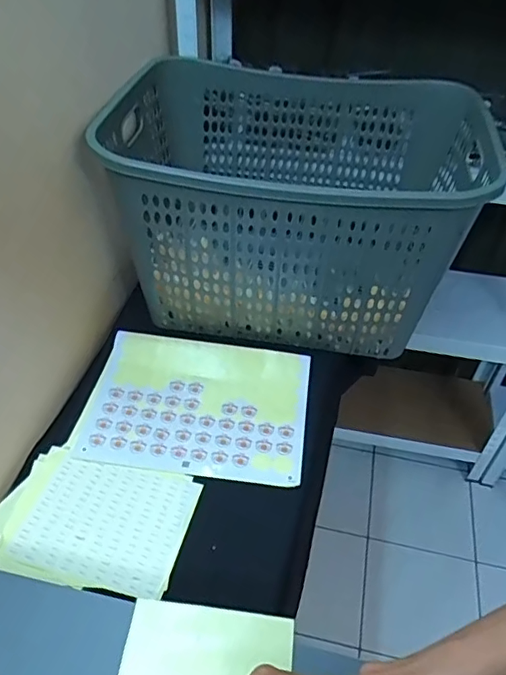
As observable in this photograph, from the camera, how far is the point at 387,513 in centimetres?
175.7

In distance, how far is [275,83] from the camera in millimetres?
1024

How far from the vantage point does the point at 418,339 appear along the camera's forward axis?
1355mm

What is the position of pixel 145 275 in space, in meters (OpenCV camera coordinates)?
(-0.176, -0.101, 0.878)

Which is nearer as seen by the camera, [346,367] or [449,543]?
[346,367]

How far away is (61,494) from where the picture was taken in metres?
0.711

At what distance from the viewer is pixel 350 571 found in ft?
4.852

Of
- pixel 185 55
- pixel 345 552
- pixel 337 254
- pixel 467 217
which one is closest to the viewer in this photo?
pixel 467 217

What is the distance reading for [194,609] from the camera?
545 mm

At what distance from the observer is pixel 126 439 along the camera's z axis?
0.783 m

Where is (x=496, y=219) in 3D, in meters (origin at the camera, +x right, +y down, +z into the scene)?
(0.532, -0.256, 1.188)

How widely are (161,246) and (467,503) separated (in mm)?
1402

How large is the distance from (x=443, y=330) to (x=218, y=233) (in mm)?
784

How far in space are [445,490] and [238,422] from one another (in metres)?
1.168

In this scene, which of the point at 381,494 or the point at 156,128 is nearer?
the point at 156,128

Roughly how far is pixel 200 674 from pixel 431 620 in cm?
111.1

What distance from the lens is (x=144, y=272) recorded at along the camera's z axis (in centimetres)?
87.5

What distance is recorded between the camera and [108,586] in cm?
62.9

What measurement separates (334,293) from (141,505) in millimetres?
416

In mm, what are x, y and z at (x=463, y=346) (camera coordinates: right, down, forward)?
(528, 24, 1353)

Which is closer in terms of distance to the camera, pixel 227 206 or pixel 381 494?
pixel 227 206

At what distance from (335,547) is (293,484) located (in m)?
0.905

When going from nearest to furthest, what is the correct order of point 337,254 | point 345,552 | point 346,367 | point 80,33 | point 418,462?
point 337,254 → point 80,33 → point 346,367 → point 345,552 → point 418,462
